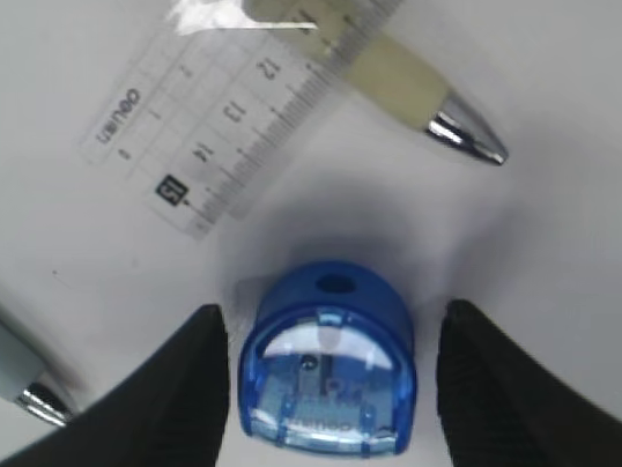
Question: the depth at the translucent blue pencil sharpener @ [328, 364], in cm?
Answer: roughly 11.5 cm

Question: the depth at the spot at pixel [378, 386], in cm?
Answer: roughly 11.6 cm

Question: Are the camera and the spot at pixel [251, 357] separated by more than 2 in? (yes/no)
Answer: yes

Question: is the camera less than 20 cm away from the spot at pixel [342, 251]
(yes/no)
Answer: yes

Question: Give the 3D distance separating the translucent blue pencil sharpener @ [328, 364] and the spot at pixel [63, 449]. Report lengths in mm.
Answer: roughly 54 mm

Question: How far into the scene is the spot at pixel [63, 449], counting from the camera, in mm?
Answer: roughly 72 mm

